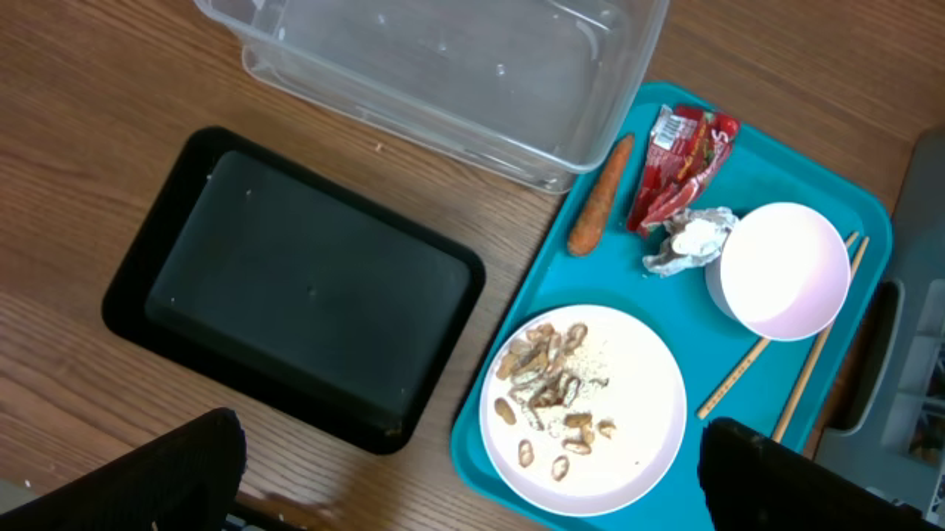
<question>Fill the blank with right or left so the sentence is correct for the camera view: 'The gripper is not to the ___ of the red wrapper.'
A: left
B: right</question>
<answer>B</answer>
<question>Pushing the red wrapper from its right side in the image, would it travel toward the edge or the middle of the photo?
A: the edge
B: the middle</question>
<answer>B</answer>
